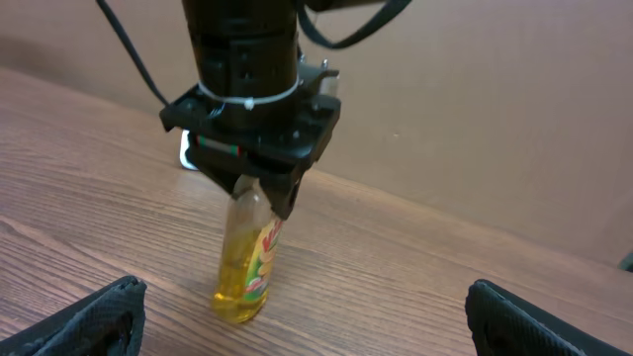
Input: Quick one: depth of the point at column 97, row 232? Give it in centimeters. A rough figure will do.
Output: 35
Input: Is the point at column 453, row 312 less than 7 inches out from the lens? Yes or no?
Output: no
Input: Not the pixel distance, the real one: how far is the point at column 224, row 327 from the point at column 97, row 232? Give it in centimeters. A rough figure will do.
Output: 18
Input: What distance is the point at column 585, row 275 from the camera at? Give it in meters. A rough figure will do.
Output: 0.54
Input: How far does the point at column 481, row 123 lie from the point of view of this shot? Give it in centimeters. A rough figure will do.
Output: 55
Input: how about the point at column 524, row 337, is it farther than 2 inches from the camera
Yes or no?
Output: yes
